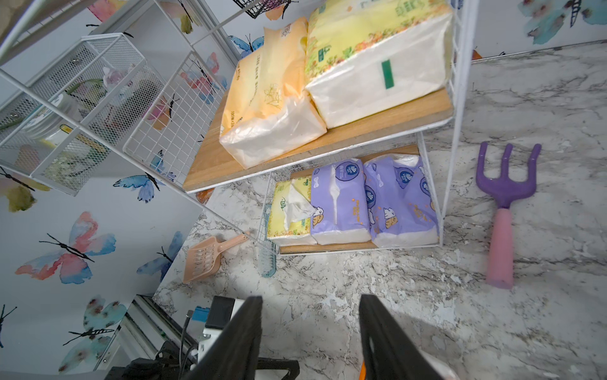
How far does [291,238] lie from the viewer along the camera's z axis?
15.42 inches

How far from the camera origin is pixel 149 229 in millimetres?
604

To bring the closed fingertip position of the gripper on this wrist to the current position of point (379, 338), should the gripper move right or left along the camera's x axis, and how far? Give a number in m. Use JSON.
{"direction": "right", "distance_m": 0.024}

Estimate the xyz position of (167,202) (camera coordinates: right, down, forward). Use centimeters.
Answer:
(-41.5, 3.8, 63.8)

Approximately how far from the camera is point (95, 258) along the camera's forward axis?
511mm

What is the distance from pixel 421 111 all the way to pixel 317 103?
0.250 ft

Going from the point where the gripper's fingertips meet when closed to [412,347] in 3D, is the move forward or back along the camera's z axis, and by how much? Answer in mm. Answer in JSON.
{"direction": "back", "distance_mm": 30}

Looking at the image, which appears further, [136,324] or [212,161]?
[136,324]

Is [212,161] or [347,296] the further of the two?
[347,296]

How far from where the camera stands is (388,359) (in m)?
0.065

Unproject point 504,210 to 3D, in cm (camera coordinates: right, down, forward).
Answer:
(28.6, 2.9, 30.4)

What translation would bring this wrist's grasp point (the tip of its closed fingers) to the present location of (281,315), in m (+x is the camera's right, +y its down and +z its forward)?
(-0.043, 0.165, 0.293)

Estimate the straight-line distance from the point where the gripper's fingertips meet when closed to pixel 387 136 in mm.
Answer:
133

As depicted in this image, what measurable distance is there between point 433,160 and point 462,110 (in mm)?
298

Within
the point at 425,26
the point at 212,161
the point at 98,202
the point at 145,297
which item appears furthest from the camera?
the point at 145,297

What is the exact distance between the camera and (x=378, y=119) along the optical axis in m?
0.169

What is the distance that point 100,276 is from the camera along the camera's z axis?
521 millimetres

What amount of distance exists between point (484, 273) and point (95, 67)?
2.566 feet

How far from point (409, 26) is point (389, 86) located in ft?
0.112

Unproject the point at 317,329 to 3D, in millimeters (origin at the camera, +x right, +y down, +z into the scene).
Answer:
(21, 217, 352)

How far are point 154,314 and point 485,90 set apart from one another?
883 millimetres

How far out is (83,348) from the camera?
0.504m

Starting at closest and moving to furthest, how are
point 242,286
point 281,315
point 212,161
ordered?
point 212,161, point 281,315, point 242,286

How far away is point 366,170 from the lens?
39.0 cm

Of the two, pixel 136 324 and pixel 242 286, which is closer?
pixel 242 286

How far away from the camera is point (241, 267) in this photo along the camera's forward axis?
480mm
